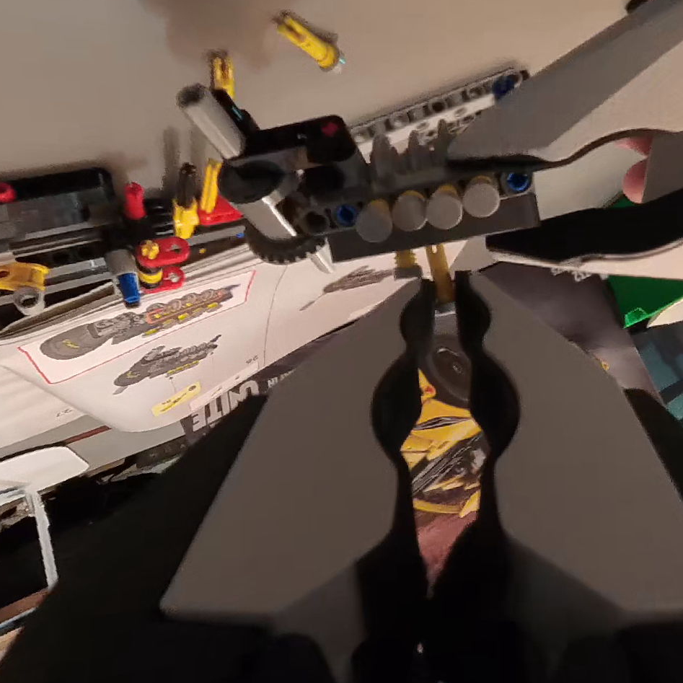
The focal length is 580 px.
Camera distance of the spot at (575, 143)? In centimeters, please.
10.8 cm from the camera.

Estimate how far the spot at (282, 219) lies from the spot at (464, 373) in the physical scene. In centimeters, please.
Around 36.3 cm, point to point.

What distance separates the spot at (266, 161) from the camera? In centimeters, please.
That's 14.0 cm.

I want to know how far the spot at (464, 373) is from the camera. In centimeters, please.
Looks like 48.7 cm.

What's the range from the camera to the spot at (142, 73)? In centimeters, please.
Somewhere near 16.1 cm.

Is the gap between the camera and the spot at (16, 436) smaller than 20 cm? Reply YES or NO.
NO.

